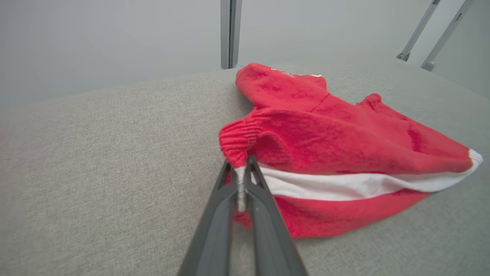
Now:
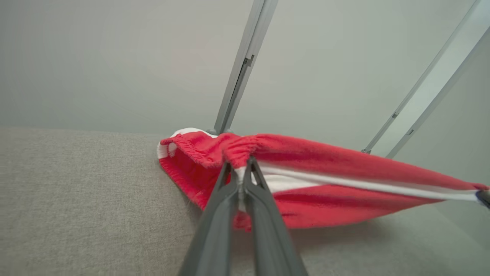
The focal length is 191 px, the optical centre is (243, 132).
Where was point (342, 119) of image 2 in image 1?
[368, 18]
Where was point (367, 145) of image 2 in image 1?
[405, 46]
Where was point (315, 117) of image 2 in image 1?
[334, 23]
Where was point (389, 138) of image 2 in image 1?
[432, 31]
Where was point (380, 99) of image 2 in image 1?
out of view
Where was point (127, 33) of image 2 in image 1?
out of view
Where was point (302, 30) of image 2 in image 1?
out of view
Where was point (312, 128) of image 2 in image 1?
[333, 37]
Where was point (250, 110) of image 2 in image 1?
[256, 31]
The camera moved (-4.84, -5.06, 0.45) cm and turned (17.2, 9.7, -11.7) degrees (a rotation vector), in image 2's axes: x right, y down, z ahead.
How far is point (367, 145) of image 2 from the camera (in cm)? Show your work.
In image 1: (405, 46)
Lens distortion: too large to triangulate
Depth by eye ≈ 115.7 cm
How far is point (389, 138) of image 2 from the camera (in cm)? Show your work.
In image 1: (432, 31)
Lens distortion: too large to triangulate
Depth by eye ≈ 107.7 cm
